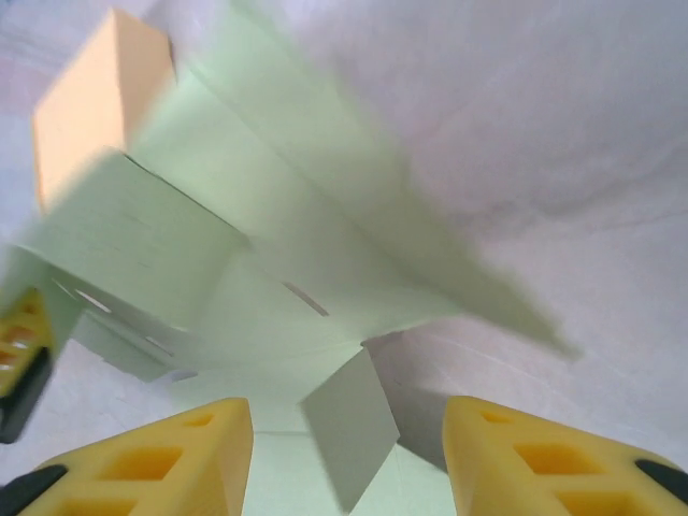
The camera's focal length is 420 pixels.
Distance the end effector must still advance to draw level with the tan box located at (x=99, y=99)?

229 millimeters.

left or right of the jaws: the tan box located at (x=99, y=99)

Left.

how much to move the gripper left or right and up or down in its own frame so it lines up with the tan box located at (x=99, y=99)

163 millimeters left, 45 millimeters up.

